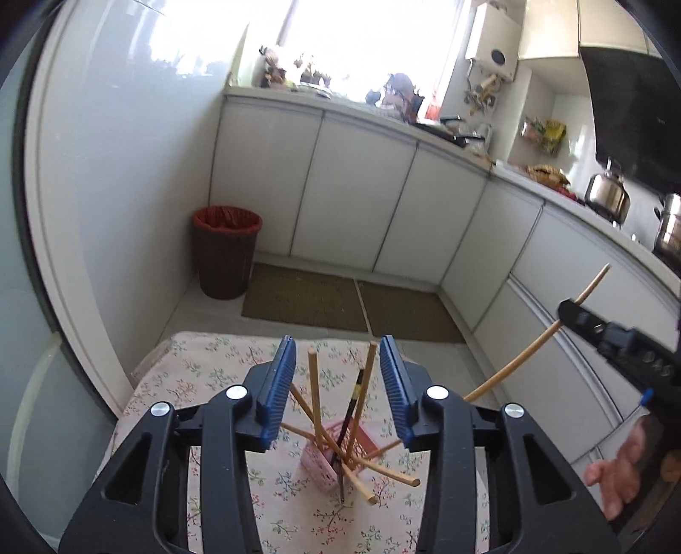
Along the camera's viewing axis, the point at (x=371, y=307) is 117.8 cm out.
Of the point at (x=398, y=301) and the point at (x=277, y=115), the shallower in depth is the point at (x=277, y=115).
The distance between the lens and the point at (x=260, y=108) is 80.9 cm.
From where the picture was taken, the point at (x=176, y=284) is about 80.6 cm away.
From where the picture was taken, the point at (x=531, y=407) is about 64.2 cm away.
